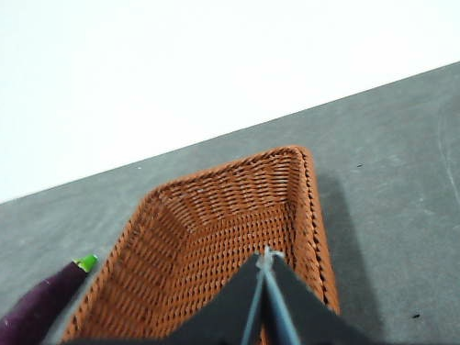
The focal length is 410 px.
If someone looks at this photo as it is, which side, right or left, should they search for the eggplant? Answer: left
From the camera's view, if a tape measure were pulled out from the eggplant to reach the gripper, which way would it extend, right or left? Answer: right
